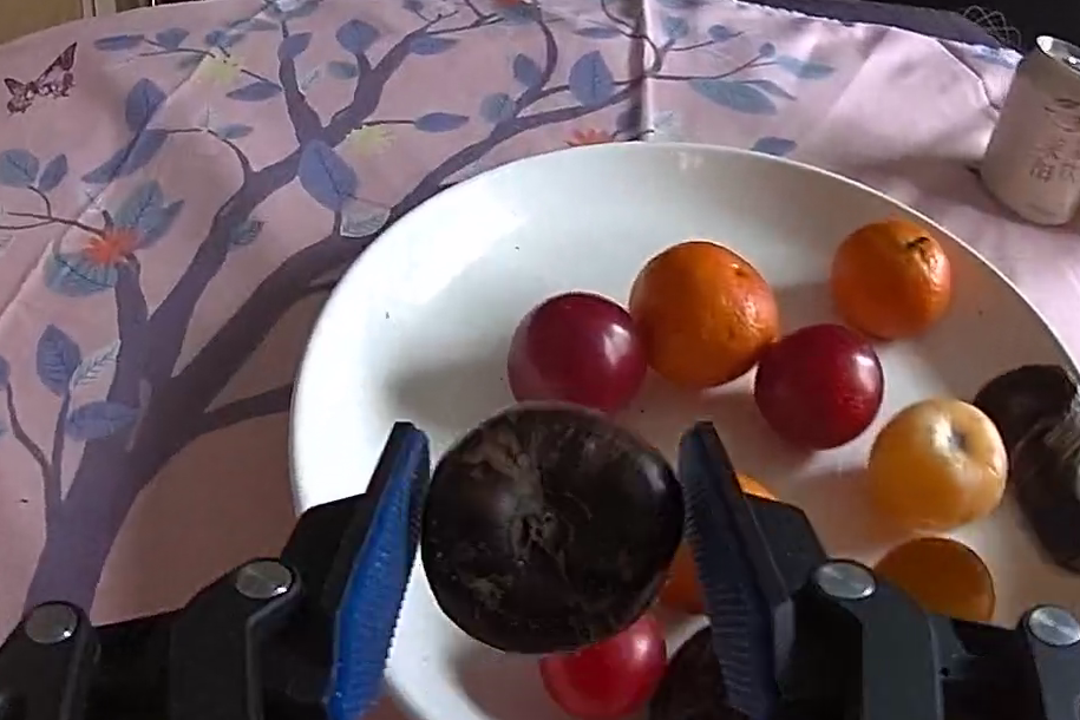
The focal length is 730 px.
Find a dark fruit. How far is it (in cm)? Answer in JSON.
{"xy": [551, 531], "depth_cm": 10.3}
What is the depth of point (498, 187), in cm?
26.3
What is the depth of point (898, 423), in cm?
18.6
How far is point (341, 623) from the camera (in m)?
0.074
